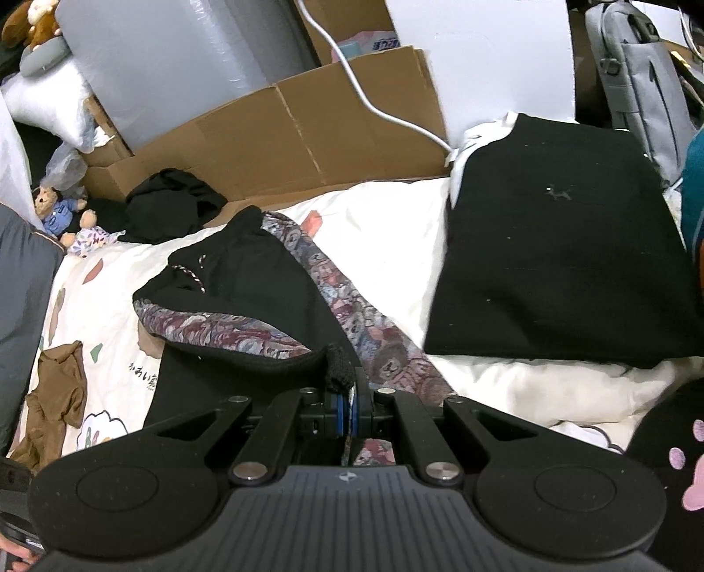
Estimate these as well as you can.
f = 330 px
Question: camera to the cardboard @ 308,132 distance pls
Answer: Around 0.487 metres.

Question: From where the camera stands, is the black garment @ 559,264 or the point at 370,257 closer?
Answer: The black garment @ 559,264.

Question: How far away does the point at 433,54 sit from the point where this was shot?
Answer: Around 0.327 metres.

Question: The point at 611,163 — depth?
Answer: Around 0.240 metres.

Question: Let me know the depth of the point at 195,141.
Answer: Around 0.576 metres.

